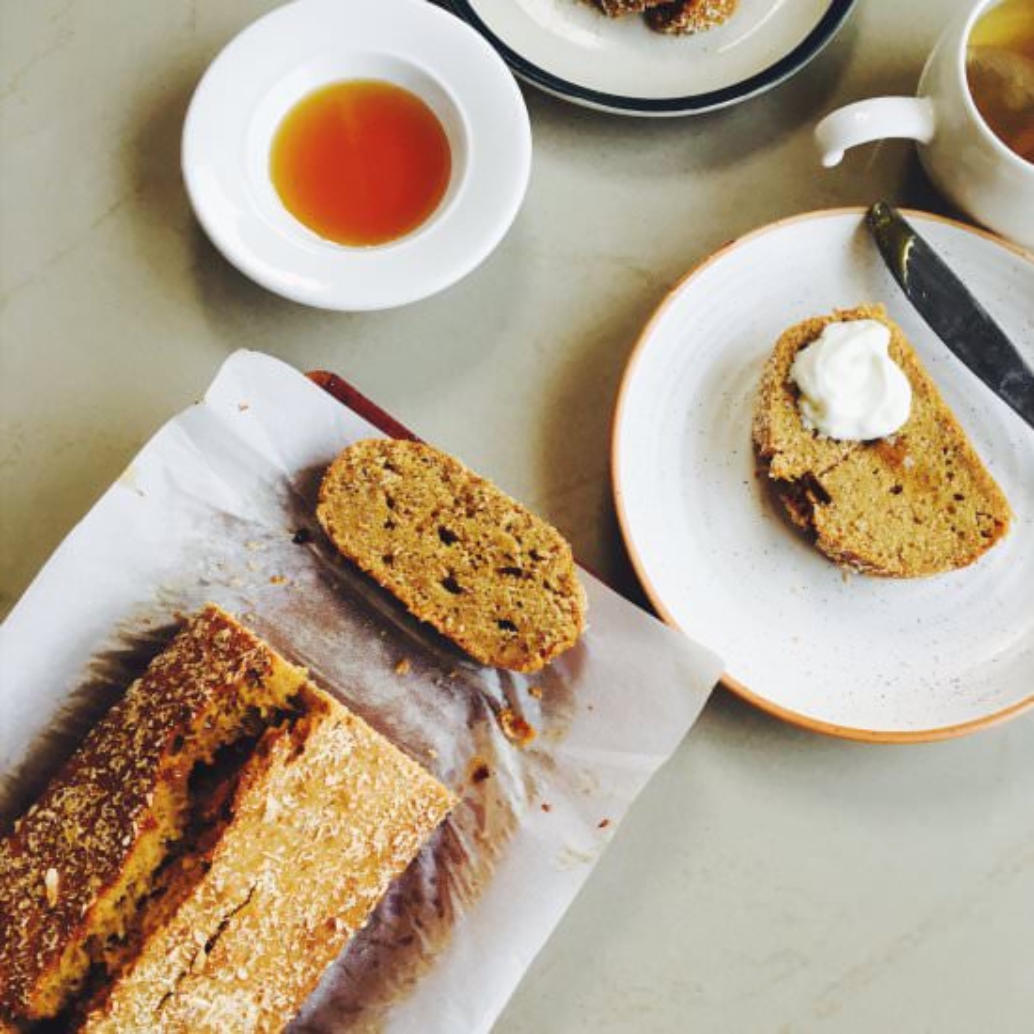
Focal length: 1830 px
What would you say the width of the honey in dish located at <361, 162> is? The real width of the honey in dish located at <361, 162> is roughly 6.3 cm.
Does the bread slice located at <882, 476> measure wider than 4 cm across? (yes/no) yes
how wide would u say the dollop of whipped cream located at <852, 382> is A gripper closing on the dollop of whipped cream located at <852, 382> needs an opening of about 4.1 cm.
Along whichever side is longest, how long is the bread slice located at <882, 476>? Along its longest axis, the bread slice located at <882, 476> measures 9.6 cm.
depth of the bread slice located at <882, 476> From where the picture was taken, the bread slice located at <882, 476> is about 62.3 cm away.
